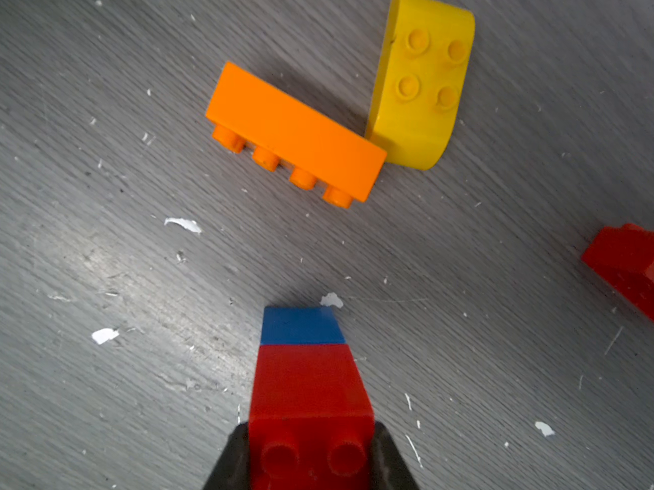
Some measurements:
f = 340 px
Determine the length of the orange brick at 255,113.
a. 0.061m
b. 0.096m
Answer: a.
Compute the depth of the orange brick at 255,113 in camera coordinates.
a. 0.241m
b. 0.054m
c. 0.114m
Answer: c.
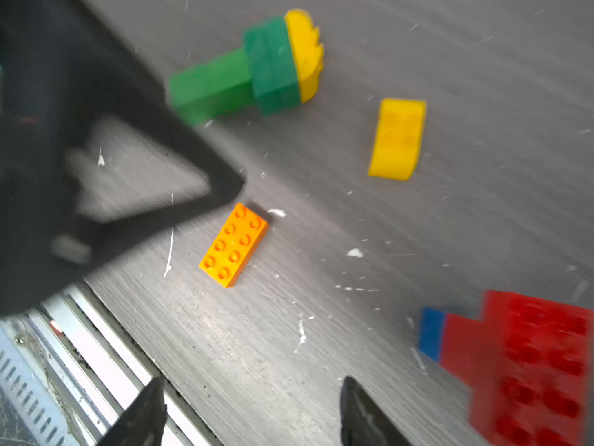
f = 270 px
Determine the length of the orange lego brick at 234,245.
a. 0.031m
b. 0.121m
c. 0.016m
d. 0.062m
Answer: d.
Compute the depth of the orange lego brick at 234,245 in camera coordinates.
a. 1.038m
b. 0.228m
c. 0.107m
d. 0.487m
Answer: b.
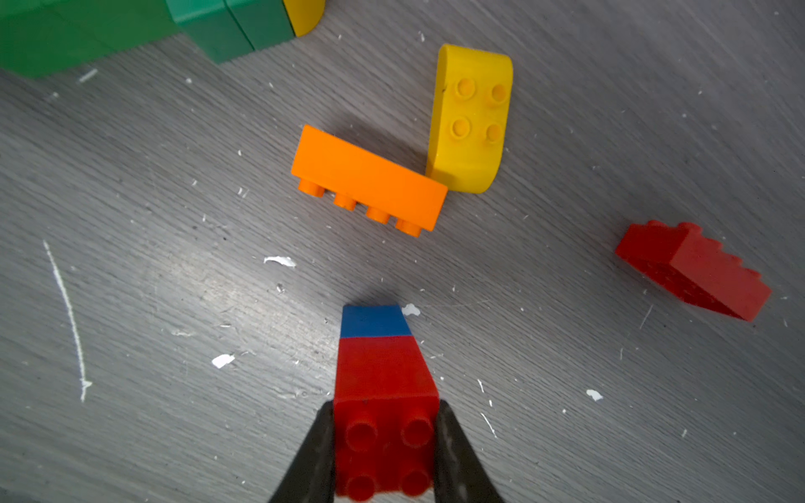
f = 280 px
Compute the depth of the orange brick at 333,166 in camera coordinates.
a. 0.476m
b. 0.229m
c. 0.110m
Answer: c.
